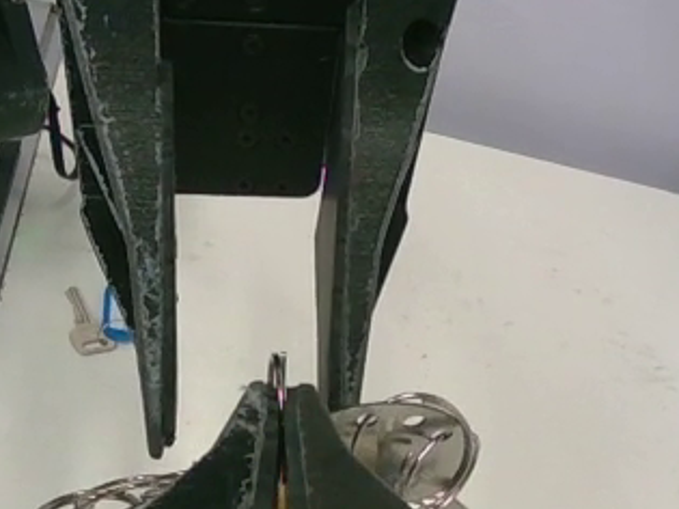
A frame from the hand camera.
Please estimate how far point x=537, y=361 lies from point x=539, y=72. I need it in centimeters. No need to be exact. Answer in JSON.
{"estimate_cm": 35}
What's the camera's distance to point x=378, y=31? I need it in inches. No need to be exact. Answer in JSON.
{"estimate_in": 6}
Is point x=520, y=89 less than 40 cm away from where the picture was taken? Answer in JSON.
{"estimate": false}
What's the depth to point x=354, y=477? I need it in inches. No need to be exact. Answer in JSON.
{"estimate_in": 4}
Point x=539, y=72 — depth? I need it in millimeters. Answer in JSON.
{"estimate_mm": 834}
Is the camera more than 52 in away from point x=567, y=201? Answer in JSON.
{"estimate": false}
